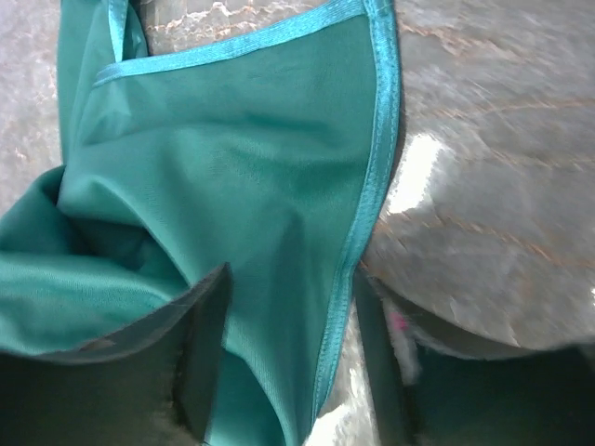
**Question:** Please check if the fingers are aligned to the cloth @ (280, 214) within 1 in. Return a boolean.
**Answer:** true

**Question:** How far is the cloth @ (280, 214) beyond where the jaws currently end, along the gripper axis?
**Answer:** 23 mm or so.

